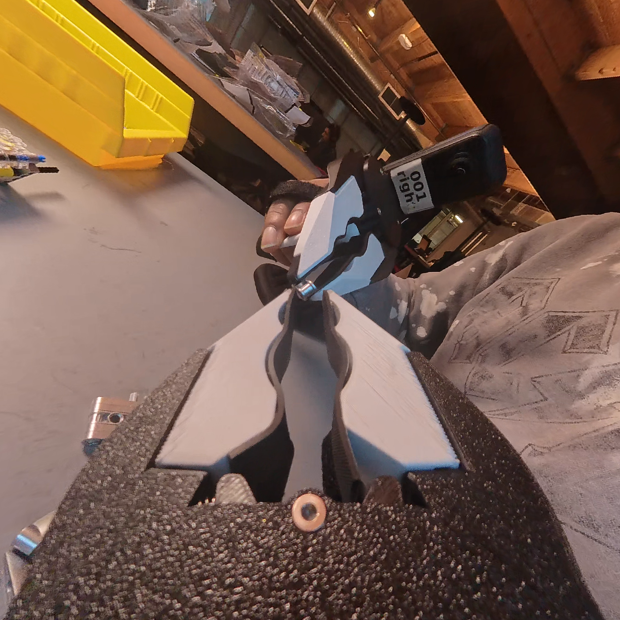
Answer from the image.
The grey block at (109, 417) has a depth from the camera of 156 millimeters.
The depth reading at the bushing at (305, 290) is 154 millimeters.
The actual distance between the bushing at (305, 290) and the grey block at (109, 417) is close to 125 millimeters.
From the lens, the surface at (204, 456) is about 64 millimeters away.
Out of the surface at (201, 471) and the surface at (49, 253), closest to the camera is the surface at (201, 471).
